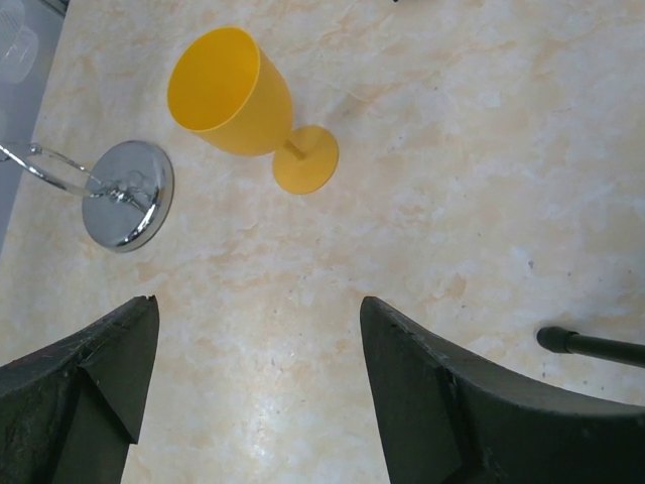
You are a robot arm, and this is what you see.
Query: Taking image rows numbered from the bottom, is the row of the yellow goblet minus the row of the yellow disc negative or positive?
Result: positive
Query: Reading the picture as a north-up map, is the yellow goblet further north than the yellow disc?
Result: yes
